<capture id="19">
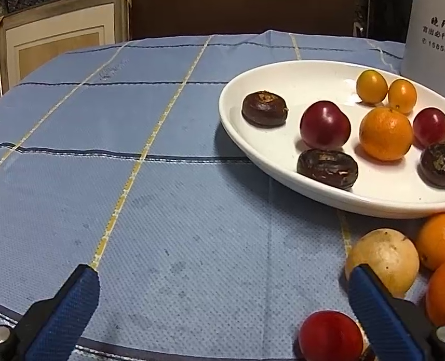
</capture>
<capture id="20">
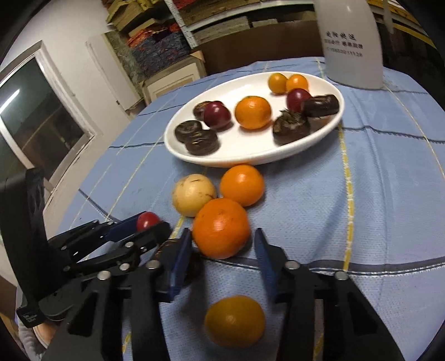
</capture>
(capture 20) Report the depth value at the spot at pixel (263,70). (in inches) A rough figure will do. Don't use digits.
Fifteen inches.
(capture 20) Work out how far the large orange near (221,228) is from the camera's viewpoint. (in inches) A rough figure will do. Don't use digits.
Four inches.
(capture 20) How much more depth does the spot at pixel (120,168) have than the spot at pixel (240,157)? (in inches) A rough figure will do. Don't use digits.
Seven inches.
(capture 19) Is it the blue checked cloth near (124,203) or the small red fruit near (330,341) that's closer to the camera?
The small red fruit.
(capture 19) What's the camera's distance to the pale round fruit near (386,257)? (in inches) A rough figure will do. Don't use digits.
Six inches.
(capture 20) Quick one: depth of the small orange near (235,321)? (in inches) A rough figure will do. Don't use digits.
Three inches.
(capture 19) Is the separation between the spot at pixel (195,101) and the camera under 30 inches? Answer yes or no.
Yes.
